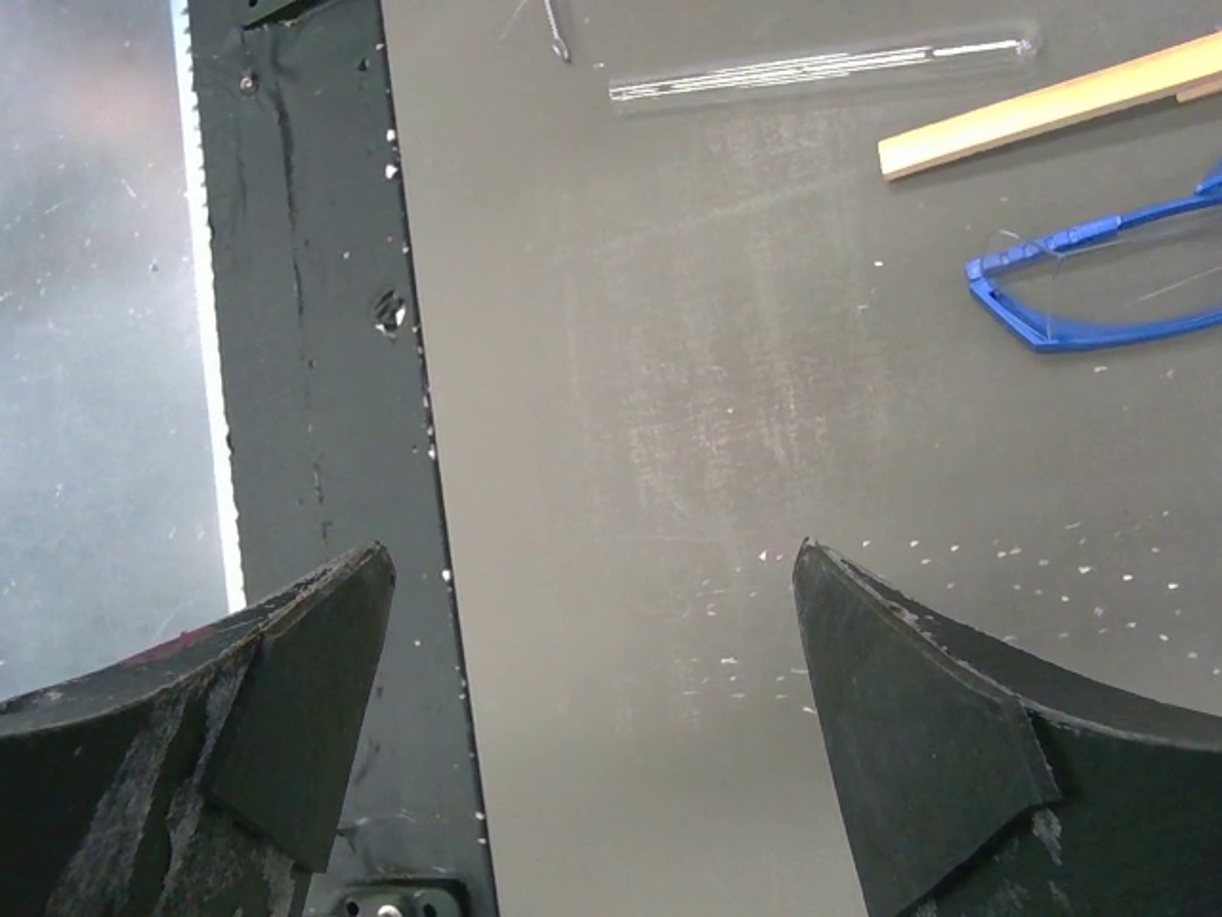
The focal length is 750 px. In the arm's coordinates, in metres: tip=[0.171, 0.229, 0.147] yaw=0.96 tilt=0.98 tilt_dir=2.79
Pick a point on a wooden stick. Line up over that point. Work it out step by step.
Wooden stick: pixel (1180, 67)
Spot straight below the gripper: (726, 540)
Error right in the image ≈ 0.141 m
Error up in the image ≈ 0.144 m
Image right, in the arm's axes = (cos(yaw), sin(yaw)) = (cos(0.96), sin(0.96)) = (0.574, 0.819)
Image up, in the arm's axes = (-sin(yaw), cos(yaw)) = (-0.819, 0.574)
Move = error right * image right + error up * image up = 0.141 * (0.574, 0.819) + 0.144 * (-0.819, 0.574) = (-0.037, 0.198) m
New position = tip + move = (0.171, 0.229) + (-0.037, 0.198) = (0.134, 0.427) m
Length of the move = sqrt((-0.037)^2 + 0.198^2) = 0.201 m
Already lined up (within 0.02 m)? 0.201 >= 0.02, so no
